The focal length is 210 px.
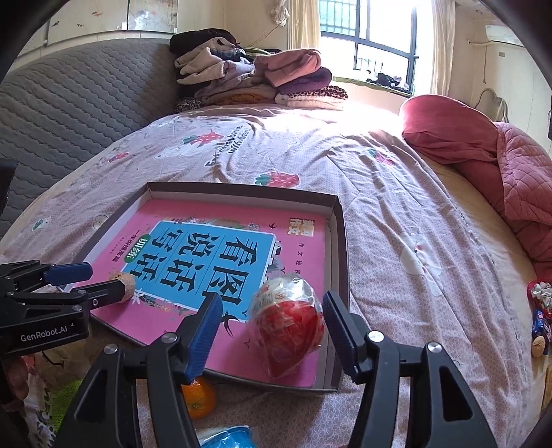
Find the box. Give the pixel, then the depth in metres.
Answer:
(342, 248), 0.199 metres

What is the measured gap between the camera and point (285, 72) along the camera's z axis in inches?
31.74

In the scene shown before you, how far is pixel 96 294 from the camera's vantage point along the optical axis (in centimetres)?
11.1

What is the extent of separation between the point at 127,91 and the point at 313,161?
97.8 cm

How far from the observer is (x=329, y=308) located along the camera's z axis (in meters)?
0.107

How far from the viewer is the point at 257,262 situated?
0.215 meters

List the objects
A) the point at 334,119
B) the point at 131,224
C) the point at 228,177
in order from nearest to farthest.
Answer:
the point at 131,224, the point at 228,177, the point at 334,119

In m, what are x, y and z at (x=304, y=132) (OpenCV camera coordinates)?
(0.080, -0.290, 0.510)

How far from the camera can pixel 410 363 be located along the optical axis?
0.060m

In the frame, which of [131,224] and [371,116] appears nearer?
[131,224]

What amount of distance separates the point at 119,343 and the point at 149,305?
0.051m

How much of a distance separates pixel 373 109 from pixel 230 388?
4.891 feet

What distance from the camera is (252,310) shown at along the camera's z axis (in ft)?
0.443

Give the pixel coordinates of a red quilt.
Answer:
(483, 159)

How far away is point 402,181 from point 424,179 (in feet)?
0.196

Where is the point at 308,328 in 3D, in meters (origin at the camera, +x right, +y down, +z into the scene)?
(0.020, 0.051, 0.115)

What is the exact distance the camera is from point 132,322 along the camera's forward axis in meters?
0.157

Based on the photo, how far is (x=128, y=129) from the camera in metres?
0.714

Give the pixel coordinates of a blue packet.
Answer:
[228, 436]

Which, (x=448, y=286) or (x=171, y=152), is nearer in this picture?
(x=448, y=286)
